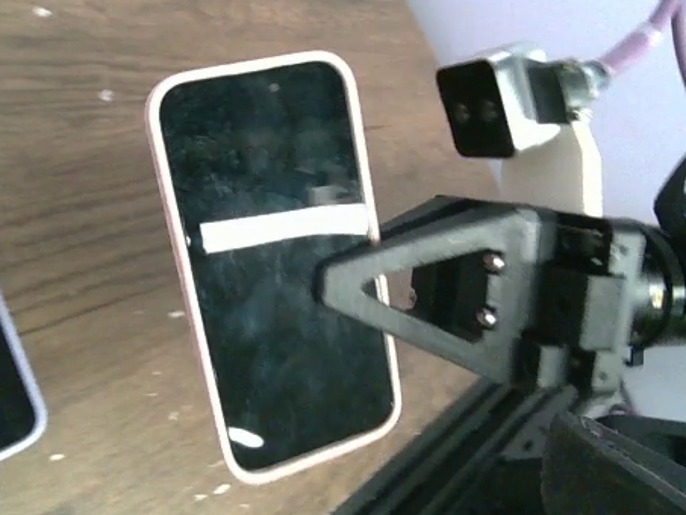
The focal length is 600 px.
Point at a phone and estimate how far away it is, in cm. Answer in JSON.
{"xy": [255, 140], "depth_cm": 20.0}
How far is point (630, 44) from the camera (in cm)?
22.4
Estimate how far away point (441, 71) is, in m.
0.253
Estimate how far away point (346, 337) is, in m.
0.220
